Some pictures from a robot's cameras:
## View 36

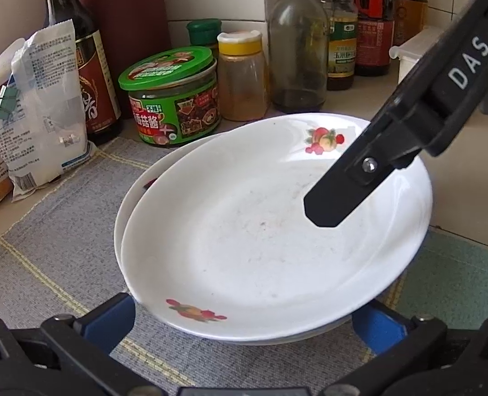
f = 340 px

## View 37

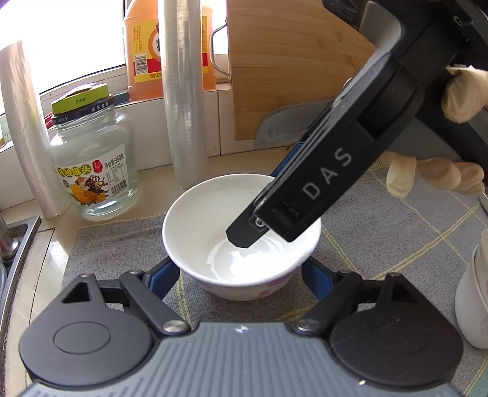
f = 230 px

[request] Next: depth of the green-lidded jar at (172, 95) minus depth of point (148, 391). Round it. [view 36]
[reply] 25 cm.
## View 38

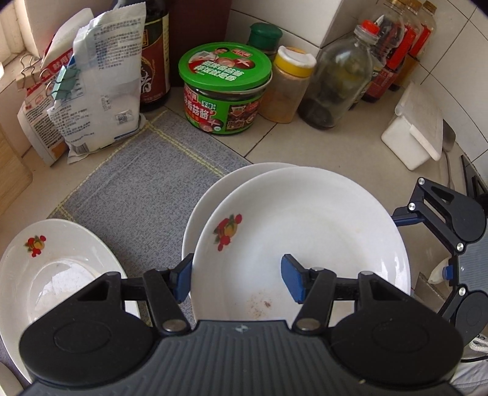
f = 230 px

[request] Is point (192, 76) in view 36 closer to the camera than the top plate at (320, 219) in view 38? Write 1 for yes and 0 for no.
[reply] 0
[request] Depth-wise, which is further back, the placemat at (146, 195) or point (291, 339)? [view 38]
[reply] The placemat at (146, 195).
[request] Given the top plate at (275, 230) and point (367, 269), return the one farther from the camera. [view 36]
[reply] The top plate at (275, 230).
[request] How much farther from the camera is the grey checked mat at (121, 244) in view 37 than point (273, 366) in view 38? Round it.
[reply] 16 cm.
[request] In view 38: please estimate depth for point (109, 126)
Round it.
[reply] 20 cm.
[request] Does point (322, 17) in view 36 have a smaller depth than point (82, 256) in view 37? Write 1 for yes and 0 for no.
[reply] 0
